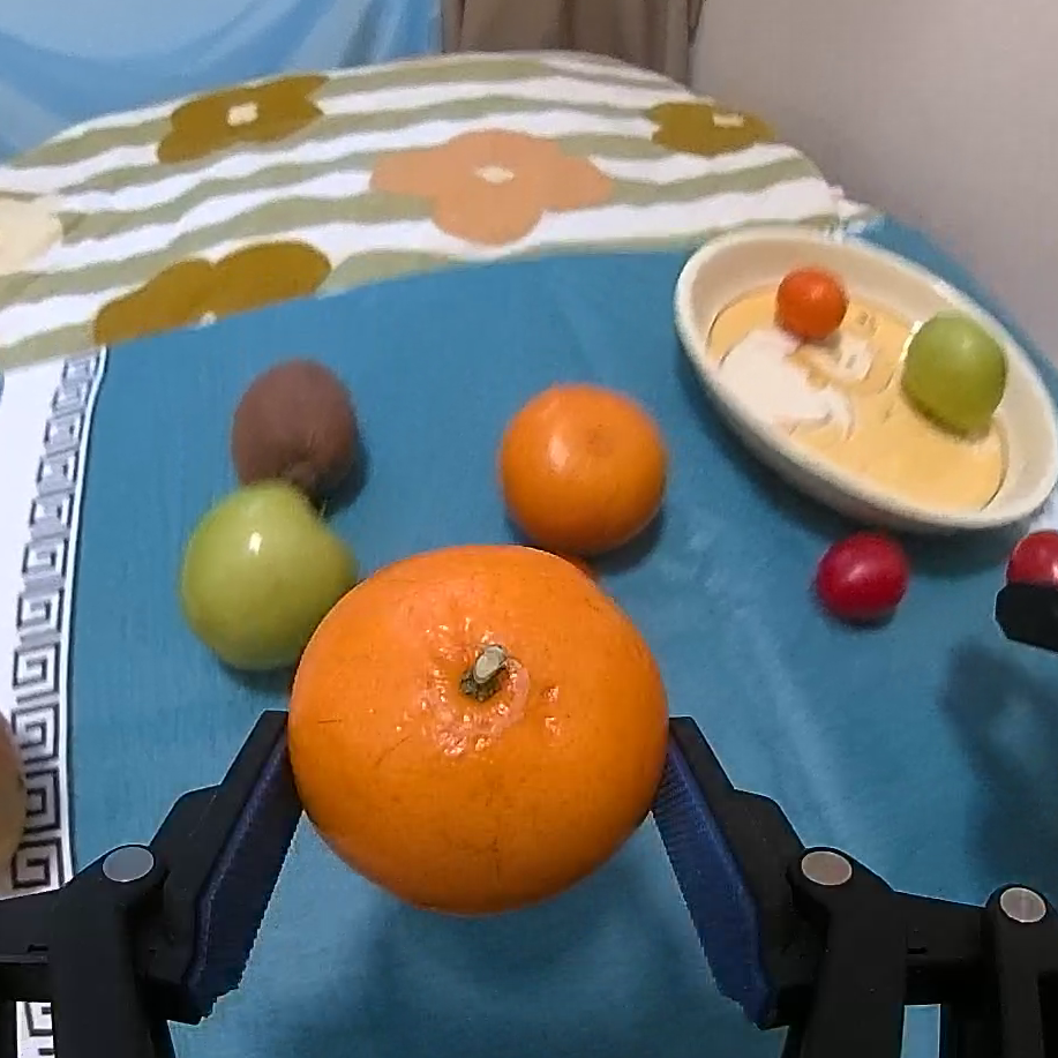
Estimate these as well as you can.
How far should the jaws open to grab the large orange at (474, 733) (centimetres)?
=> about 5.5 centimetres
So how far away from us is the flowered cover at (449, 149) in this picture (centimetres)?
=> about 81.9 centimetres
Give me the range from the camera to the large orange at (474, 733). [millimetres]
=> about 89 millimetres
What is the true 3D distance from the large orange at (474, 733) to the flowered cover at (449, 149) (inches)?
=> about 35.7 inches
